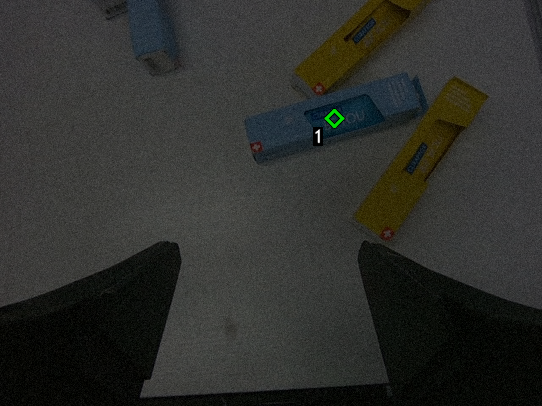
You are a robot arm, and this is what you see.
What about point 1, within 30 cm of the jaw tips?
yes
